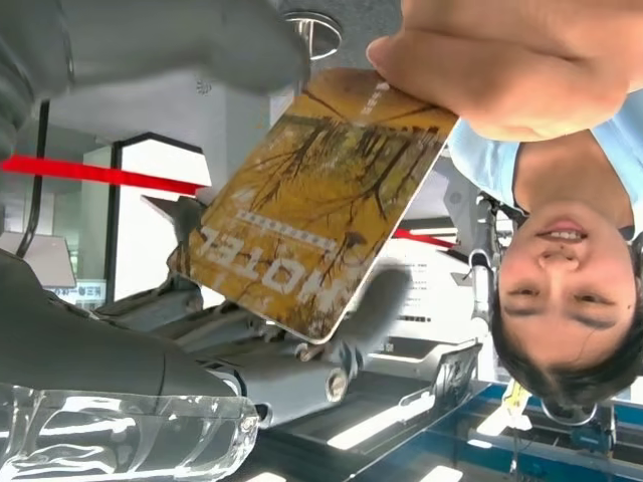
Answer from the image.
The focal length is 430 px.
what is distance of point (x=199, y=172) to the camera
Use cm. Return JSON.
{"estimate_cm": 342}
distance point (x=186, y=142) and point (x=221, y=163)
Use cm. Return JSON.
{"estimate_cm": 227}
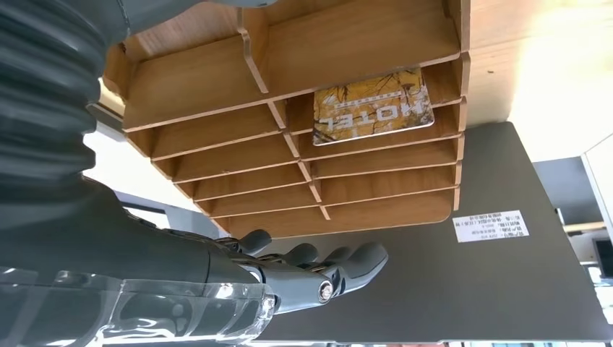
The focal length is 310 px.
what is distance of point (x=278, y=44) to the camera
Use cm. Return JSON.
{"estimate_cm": 17}
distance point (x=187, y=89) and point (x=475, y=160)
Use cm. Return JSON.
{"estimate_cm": 32}
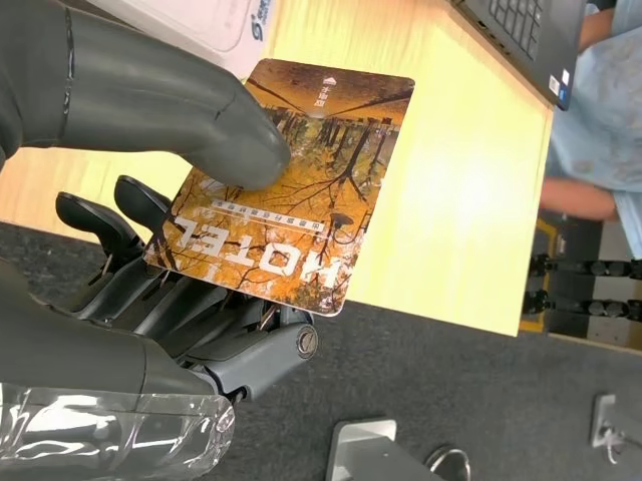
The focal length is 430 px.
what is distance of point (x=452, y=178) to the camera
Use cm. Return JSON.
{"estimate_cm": 45}
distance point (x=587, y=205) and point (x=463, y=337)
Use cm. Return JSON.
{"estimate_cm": 119}
